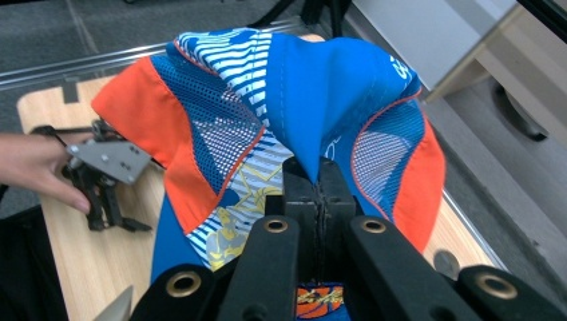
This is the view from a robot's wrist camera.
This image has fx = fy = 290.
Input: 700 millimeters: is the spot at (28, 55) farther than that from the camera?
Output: Yes
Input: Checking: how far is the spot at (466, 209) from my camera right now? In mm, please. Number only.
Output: 1293
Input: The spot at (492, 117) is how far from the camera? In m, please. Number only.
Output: 1.629
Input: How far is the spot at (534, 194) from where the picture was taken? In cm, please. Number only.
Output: 142.3
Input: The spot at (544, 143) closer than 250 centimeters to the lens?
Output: Yes
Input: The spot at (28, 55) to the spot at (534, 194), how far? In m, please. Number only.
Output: 2.384
